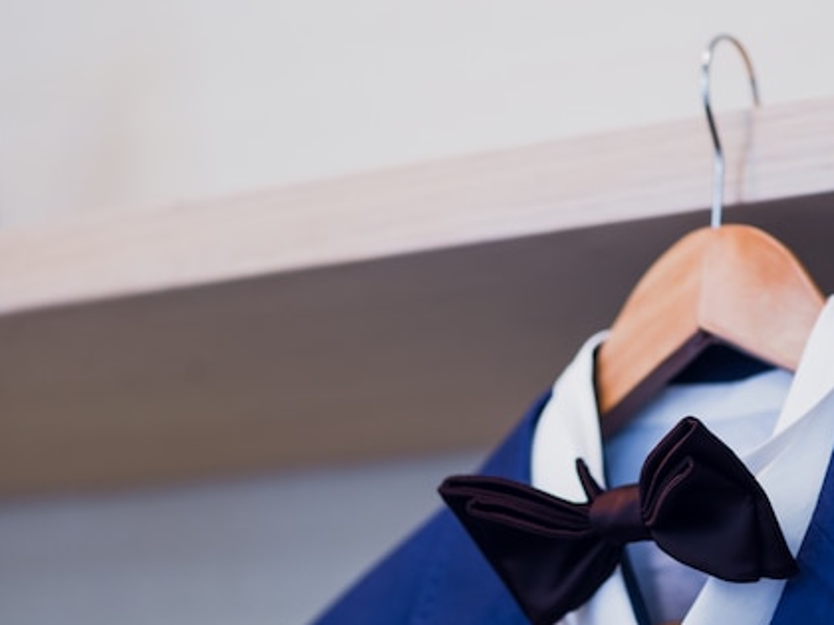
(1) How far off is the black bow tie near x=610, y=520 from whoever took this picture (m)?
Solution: 0.747m.
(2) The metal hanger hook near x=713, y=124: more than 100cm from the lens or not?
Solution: No.
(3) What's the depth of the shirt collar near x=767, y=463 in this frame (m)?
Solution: 0.755m.
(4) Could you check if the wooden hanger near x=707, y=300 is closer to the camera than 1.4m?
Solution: Yes.
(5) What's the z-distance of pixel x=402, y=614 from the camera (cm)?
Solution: 82.8cm.
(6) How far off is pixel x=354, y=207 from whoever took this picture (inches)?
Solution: 31.0in.
